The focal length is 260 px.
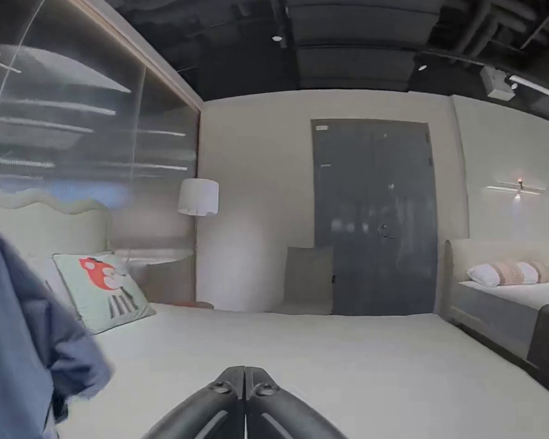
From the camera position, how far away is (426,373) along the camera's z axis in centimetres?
56.2

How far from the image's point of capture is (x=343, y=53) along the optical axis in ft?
7.737

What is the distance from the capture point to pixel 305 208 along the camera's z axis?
2879 mm

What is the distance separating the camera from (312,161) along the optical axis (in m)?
2.927

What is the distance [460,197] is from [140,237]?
340.2 centimetres

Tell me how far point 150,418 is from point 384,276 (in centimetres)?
274.7

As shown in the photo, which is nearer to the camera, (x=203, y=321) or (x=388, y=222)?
(x=203, y=321)

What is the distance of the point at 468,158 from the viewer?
2636mm

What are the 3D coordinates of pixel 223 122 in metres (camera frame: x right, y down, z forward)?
(-0.610, -1.226, 3.139)

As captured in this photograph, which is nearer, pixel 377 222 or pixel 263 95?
pixel 377 222

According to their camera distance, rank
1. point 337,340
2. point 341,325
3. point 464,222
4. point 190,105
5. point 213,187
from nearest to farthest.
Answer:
point 337,340 < point 341,325 < point 213,187 < point 464,222 < point 190,105

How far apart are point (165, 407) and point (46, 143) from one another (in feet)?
4.936

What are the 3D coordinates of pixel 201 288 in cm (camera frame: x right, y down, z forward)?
(-84.4, 79.4, 287.0)

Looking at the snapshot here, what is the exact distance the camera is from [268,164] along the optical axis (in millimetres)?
2988

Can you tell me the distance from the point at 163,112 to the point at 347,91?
2.126 m

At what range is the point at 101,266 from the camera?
1025 millimetres

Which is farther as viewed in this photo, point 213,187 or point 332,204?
point 332,204

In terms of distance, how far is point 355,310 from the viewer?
8.822 feet

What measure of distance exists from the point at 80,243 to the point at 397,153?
311.6 cm

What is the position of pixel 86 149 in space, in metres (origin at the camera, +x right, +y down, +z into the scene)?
(-1.210, -0.508, 1.405)

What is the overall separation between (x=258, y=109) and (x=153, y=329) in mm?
2835

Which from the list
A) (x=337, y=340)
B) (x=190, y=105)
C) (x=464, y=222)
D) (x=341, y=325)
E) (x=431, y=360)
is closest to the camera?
(x=431, y=360)

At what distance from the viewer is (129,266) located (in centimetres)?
181.1
